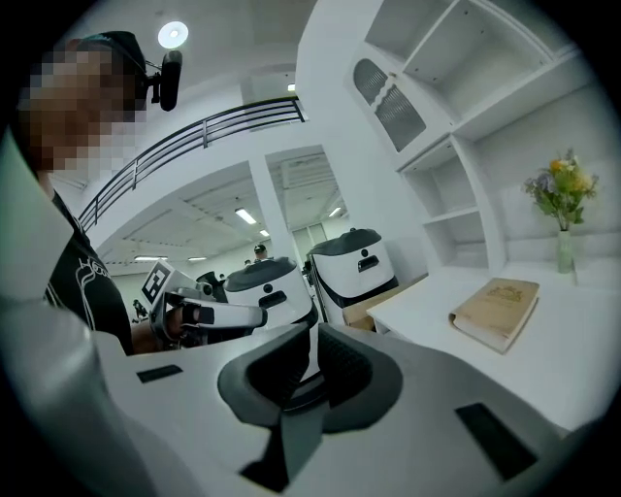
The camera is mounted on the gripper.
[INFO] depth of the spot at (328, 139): 1.6m
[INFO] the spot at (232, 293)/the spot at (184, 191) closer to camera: the spot at (232, 293)
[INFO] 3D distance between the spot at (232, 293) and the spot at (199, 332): 0.7m
